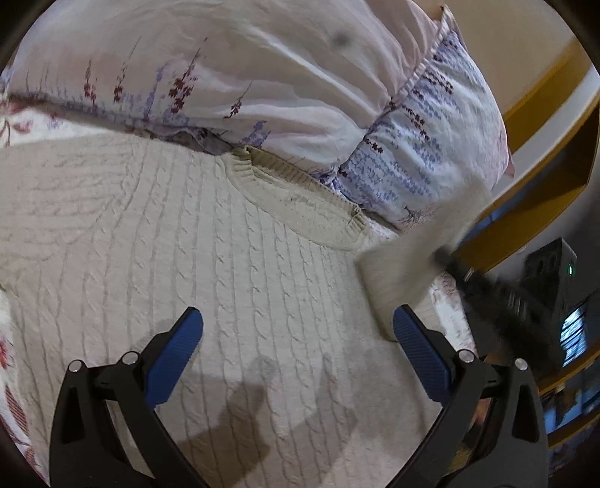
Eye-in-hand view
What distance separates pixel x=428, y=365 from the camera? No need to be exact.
3 in.
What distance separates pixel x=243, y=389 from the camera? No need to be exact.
5 in.
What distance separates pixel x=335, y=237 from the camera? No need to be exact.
11 in.
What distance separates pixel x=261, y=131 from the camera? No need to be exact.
8 in.
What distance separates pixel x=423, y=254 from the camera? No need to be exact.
8 in.
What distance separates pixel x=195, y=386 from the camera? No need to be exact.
4 in.
